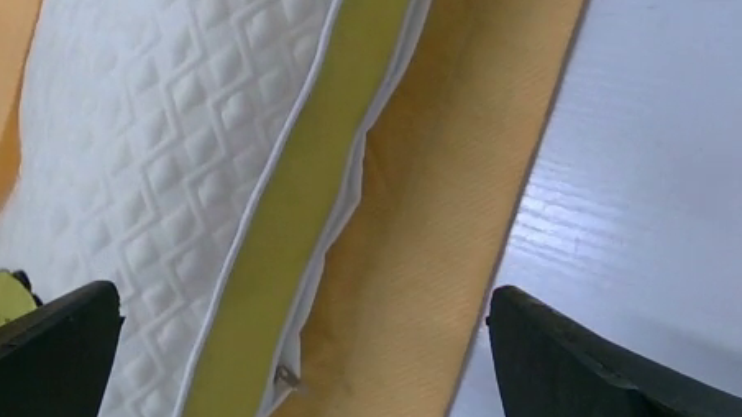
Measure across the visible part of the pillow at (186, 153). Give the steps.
Physical span ≈ 12.8 cm
Opposite edges: (22, 97), (351, 210)
Apparent span = √((351 - 22)² + (210 - 97)²) = 348 px
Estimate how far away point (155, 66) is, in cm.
20.0
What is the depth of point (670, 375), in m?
0.09
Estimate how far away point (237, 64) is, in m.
0.20
